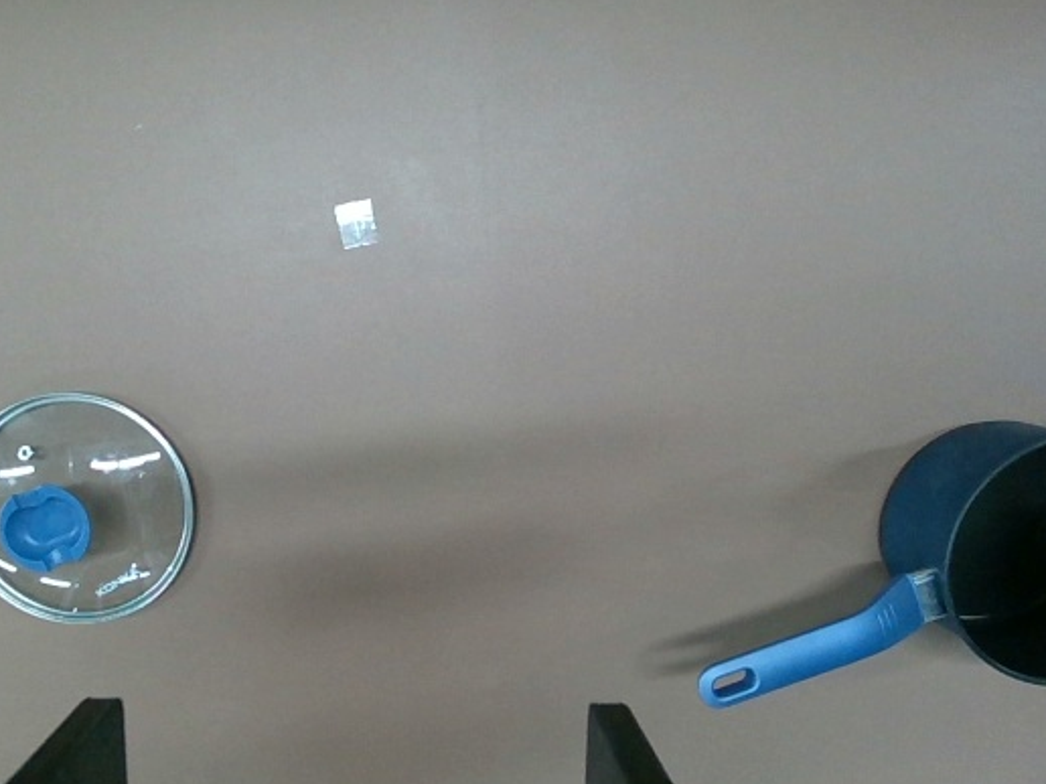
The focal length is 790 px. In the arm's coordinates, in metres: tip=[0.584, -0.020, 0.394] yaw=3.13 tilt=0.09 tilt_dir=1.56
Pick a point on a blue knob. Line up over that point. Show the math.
Blue knob: at (45, 529)
Spot straight below the gripper: (395, 408)
Gap right in the picture ≈ -0.233 m
Gap up in the picture ≈ -0.068 m
Picture right, in the arm's axes = (cos(yaw), sin(yaw)) = (cos(3.13), sin(3.13)) = (-1.000, 0.012)
Picture up, in the arm's axes = (-sin(yaw), cos(yaw)) = (-0.012, -1.000)
Move = gap right × picture right + gap up × picture up = -0.233 × (-1.000, 0.012) + (-0.068) × (-0.012, -1.000) = (0.234, 0.065) m
Target = tip + move = (0.584, -0.020) + (0.234, 0.065) = (0.818, 0.045) m
Distance to move = √(0.234² + 0.065²) = 0.243 m
Lined up already (within 0.02 m)? 0.243 ≥ 0.02, so no
